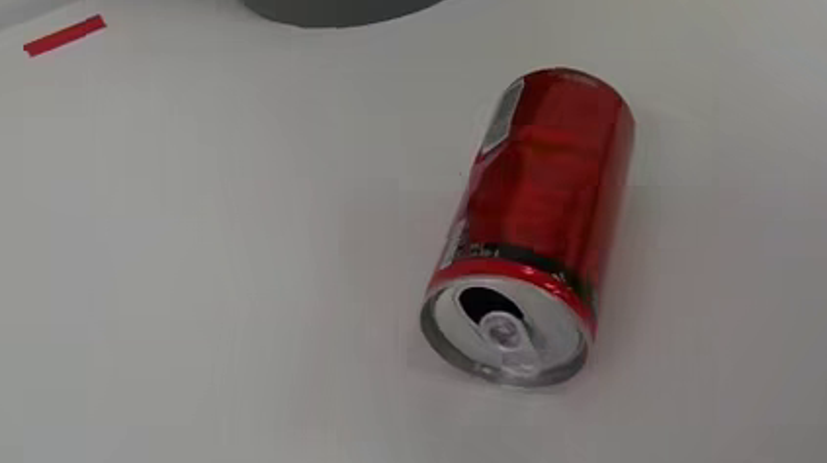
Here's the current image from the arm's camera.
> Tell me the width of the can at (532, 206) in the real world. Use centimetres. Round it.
5 cm
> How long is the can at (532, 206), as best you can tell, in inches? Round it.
4 in
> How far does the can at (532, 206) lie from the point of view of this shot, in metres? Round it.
0.23 m
